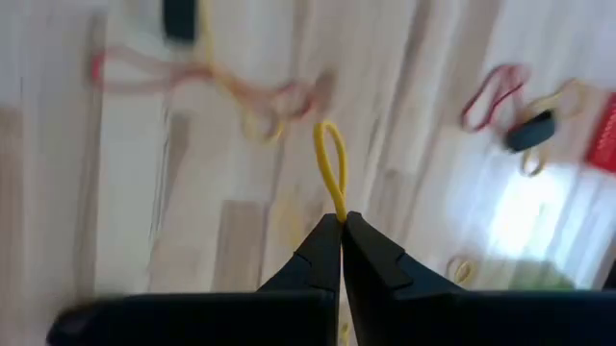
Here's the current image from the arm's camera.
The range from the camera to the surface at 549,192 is 14 inches.
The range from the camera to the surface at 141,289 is 10 inches.
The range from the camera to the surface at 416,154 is 12 inches.
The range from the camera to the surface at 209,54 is 9 inches.
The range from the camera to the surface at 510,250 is 15 inches.
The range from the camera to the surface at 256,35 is 9 inches.
